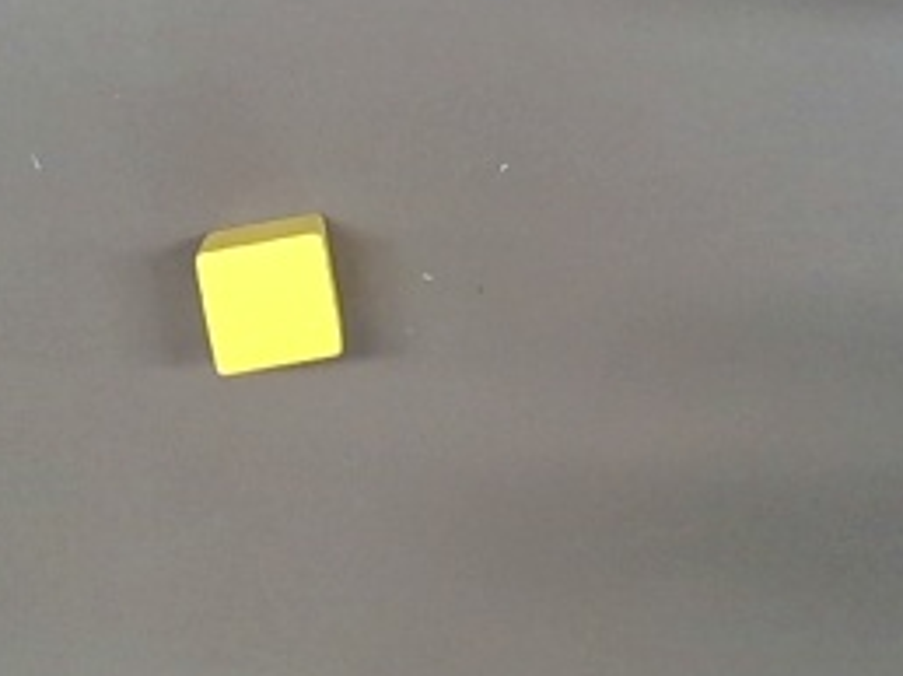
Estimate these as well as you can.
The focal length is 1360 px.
<question>what depth is the yellow cube at</question>
<answer>0.519 meters.</answer>
<question>Grasp planning: width of the yellow cube?</question>
<answer>0.051 meters.</answer>
